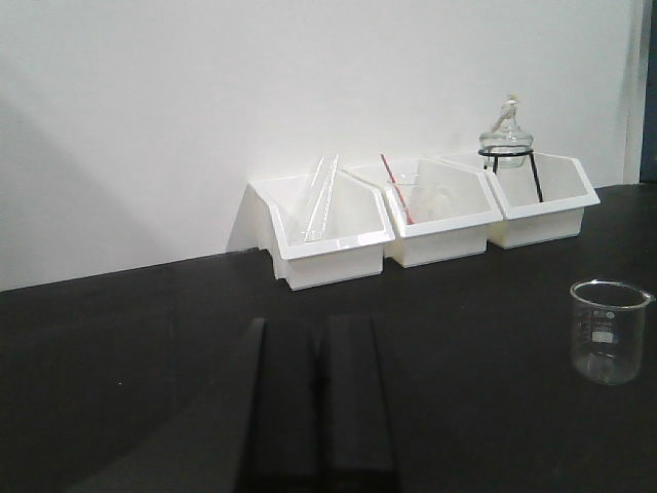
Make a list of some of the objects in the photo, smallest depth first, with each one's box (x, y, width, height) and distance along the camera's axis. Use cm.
1. clear glass beaker: [570, 279, 85, 106]; 40.3 cm
2. white plastic bin: [250, 172, 144, 118]; 72.6 cm
3. white plastic bin: [346, 159, 156, 108]; 74.4 cm
4. clear glass bottle: [479, 94, 55, 73]; 76.7 cm
5. white plastic bin: [440, 152, 160, 97]; 77.1 cm
6. black metal tripod stand: [478, 147, 66, 55]; 77.8 cm
7. clear glass beaker: [391, 174, 62, 50]; 86.1 cm

